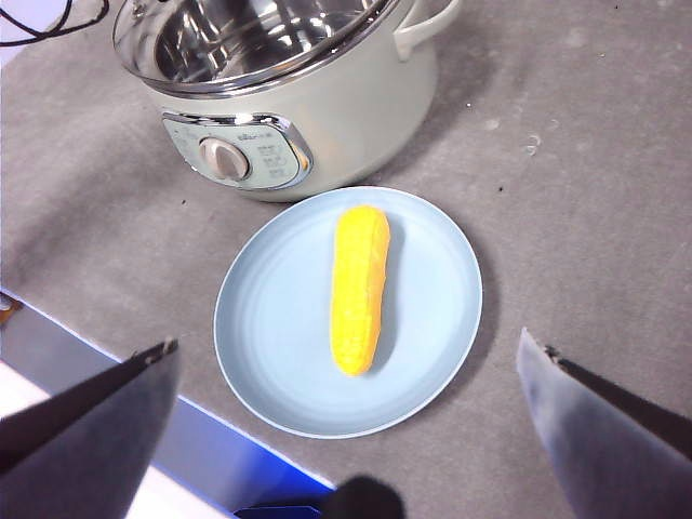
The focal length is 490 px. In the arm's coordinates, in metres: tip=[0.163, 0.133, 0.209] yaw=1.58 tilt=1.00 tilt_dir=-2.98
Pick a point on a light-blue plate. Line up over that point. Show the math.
Light-blue plate: pixel (275, 296)
Spot straight below the gripper: (426, 491)
Gap right in the image ≈ -0.112 m
Gap up in the image ≈ 0.146 m
Image right, in the arm's axes = (cos(yaw), sin(yaw)) = (cos(1.58), sin(1.58)) = (-0.009, 1.000)
Image up, in the arm's axes = (-sin(yaw), cos(yaw)) = (-1.000, -0.009)
Move = gap right * image right + gap up * image up = -0.112 * (-0.009, 1.000) + 0.146 * (-1.000, -0.009) = (-0.145, -0.113) m
New position = tip + move = (0.163, 0.133) + (-0.145, -0.113) = (0.018, 0.020) m
Length of the move = sqrt((-0.145)^2 + (-0.113)^2) = 0.184 m
Lined up already (within 0.02 m)? 0.184 >= 0.02, so no
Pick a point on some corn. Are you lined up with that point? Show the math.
Corn: pixel (361, 240)
Spot straight below the gripper: (426, 491)
Gap right in the image ≈ -0.031 m
Gap up in the image ≈ 0.163 m
Image right, in the arm's axes = (cos(yaw), sin(yaw)) = (cos(1.58), sin(1.58)) = (-0.009, 1.000)
Image up, in the arm's axes = (-sin(yaw), cos(yaw)) = (-1.000, -0.009)
Move = gap right * image right + gap up * image up = -0.031 * (-0.009, 1.000) + 0.163 * (-1.000, -0.009) = (-0.163, -0.032) m
New position = tip + move = (0.163, 0.133) + (-0.163, -0.032) = (0.000, 0.101) m
Length of the move = sqrt((-0.163)^2 + (-0.032)^2) = 0.166 m
Lined up (within 0.02 m)? 0.166 >= 0.02, so no
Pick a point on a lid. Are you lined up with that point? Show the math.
Lid: pixel (186, 45)
Spot straight below the gripper: (426, 491)
Gap right in the image ≈ -0.183 m
Gap up in the image ≈ 0.363 m
Image right, in the arm's axes = (cos(yaw), sin(yaw)) = (cos(1.58), sin(1.58)) = (-0.009, 1.000)
Image up, in the arm's axes = (-sin(yaw), cos(yaw)) = (-1.000, -0.009)
Move = gap right * image right + gap up * image up = -0.183 * (-0.009, 1.000) + 0.363 * (-1.000, -0.009) = (-0.361, -0.186) m
New position = tip + move = (0.163, 0.133) + (-0.361, -0.186) = (-0.198, -0.053) m
Length of the move = sqrt((-0.361)^2 + (-0.186)^2) = 0.406 m
Lined up (within 0.02 m)? 0.406 >= 0.02, so no
